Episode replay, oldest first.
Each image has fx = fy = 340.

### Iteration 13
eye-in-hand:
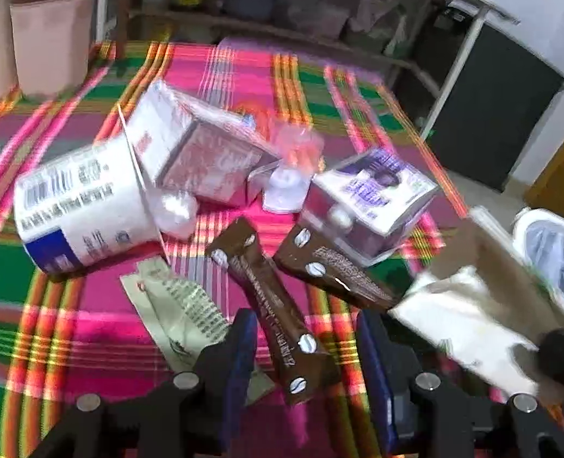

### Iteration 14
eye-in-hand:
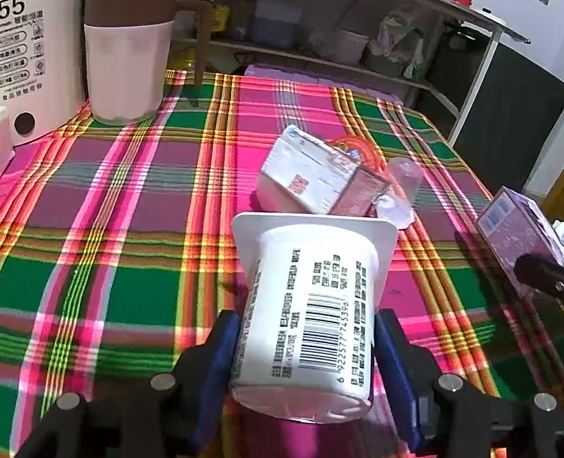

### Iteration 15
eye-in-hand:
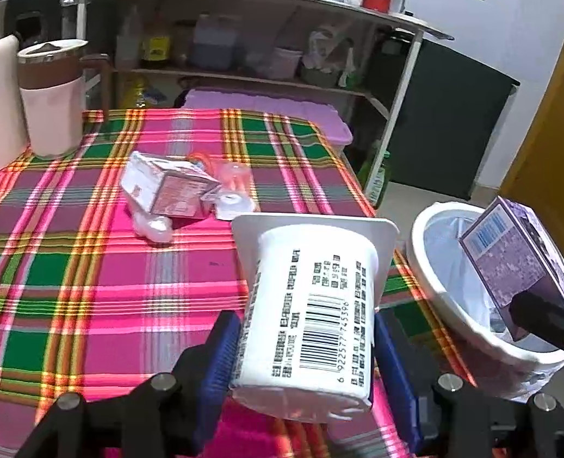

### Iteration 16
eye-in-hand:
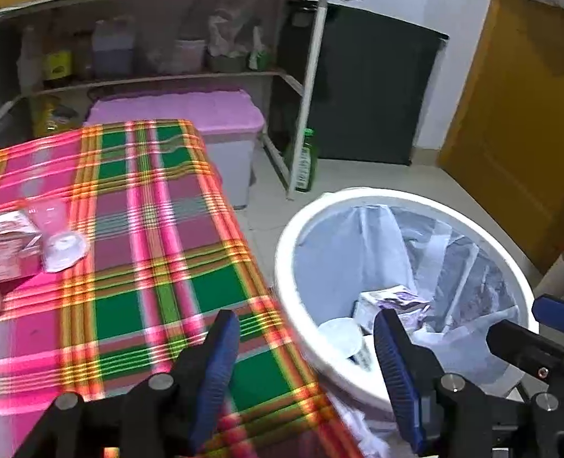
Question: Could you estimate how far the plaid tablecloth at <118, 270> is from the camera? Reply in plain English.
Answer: It's about 234 millimetres away.

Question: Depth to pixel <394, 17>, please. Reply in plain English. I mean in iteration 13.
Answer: It's roughly 913 millimetres from the lens.

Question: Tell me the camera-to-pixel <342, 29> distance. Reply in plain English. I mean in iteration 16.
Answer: That's 1088 millimetres.

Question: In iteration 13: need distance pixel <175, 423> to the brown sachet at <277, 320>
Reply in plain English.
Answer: Best guess: 80 millimetres.

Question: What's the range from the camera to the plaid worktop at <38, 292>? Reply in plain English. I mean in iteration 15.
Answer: Roughly 201 millimetres.

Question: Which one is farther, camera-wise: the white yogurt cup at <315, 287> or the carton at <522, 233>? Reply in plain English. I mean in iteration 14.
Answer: The farther one is the carton.

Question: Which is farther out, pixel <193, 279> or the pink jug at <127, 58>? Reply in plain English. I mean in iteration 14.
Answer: The more distant is the pink jug at <127, 58>.

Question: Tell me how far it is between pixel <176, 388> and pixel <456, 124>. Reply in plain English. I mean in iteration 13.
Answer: Estimated: 1407 millimetres.

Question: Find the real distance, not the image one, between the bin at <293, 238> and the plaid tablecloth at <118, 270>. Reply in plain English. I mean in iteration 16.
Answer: 142 millimetres or so.

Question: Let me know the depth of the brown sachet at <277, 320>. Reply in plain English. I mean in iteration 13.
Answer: Approximately 138 millimetres.

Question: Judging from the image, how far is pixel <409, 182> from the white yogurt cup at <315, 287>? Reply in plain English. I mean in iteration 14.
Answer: Estimated: 150 millimetres.

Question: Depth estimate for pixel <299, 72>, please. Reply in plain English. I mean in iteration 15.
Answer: The camera is 1168 millimetres from pixel <299, 72>.

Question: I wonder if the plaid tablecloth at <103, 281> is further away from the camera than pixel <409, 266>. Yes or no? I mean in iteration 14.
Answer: no

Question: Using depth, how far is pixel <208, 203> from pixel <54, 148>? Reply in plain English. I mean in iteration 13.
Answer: I get 127 millimetres.

